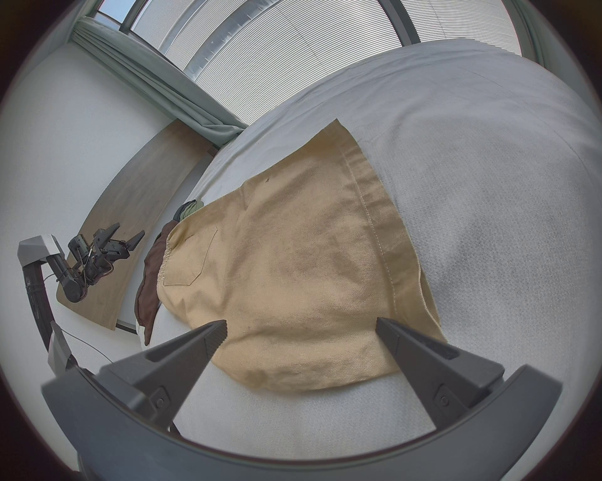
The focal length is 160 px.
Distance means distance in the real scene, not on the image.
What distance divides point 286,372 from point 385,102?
359 mm

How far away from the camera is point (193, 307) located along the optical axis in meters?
0.182

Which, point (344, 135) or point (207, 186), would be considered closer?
point (344, 135)

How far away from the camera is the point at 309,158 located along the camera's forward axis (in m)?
0.198

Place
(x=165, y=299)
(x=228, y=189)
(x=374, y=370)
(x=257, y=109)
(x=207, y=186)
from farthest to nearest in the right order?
(x=257, y=109)
(x=207, y=186)
(x=228, y=189)
(x=165, y=299)
(x=374, y=370)

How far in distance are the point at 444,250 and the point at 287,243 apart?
0.133m

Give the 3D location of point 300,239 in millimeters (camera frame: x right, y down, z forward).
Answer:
(0, -2, 160)

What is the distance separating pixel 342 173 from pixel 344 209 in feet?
0.162

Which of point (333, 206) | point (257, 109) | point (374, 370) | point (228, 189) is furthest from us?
point (257, 109)

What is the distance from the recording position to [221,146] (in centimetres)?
115.5

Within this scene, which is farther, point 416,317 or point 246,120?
point 246,120

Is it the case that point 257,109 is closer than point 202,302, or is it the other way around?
point 202,302

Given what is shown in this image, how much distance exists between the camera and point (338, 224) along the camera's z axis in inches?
5.45

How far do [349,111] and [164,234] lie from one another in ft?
2.205

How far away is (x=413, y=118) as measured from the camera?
0.141 metres

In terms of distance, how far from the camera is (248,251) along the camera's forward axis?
0.624ft

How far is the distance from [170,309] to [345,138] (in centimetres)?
37.9

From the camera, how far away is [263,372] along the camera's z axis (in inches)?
3.85

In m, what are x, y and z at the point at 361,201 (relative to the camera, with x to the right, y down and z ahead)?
(0.052, -0.034, 0.133)

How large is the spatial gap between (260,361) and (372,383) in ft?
0.265

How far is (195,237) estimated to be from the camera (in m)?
0.306

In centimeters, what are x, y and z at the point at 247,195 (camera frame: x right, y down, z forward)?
(-8.6, -7.4, 25.2)

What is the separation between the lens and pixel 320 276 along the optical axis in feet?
0.416
